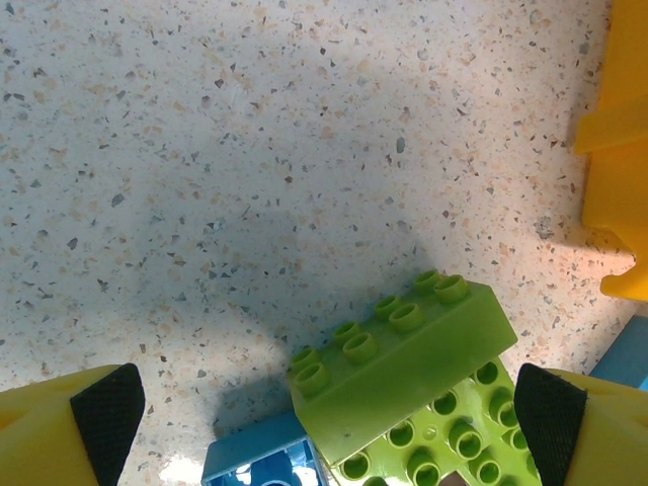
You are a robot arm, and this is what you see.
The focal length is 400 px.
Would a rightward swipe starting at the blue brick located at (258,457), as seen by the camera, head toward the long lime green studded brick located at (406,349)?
yes

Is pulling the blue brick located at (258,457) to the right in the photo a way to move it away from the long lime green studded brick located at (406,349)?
no

